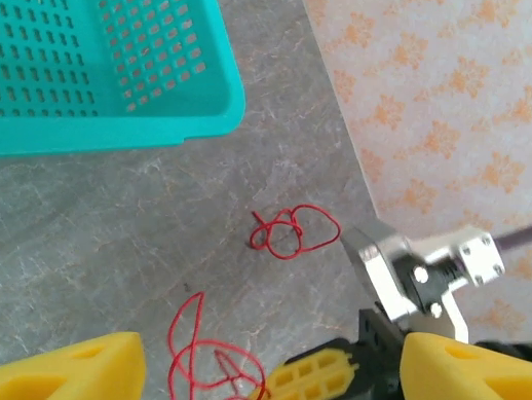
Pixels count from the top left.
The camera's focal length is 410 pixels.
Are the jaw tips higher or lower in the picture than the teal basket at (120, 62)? The jaw tips are lower in the picture.
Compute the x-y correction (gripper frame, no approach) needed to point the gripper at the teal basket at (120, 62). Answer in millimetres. The gripper should go 116 mm to the left and 34 mm up.
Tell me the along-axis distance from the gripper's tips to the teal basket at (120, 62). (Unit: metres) The teal basket at (120, 62) is 0.249 m ahead.
